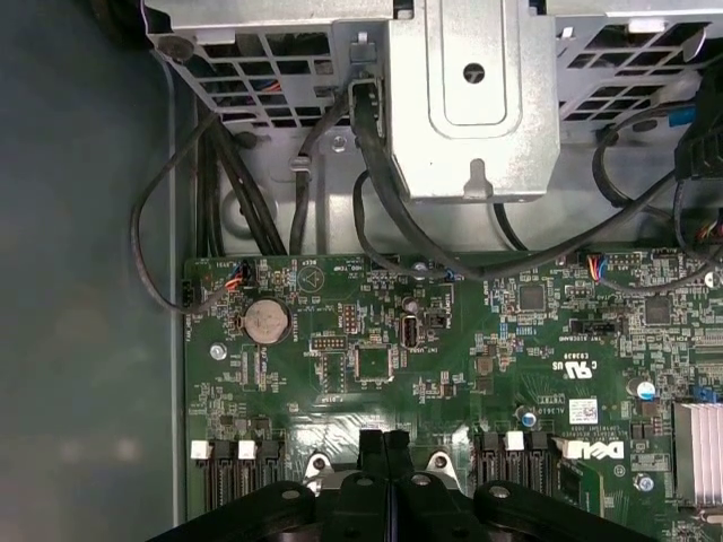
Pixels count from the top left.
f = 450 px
point (438,428) → the metal drive cage @ (475,101) length: 5.6 in
front-most of point (385,145), point (245,459): point (385,145)
closer one (the metal drive cage @ (475,101), point (167,185)): the metal drive cage @ (475,101)
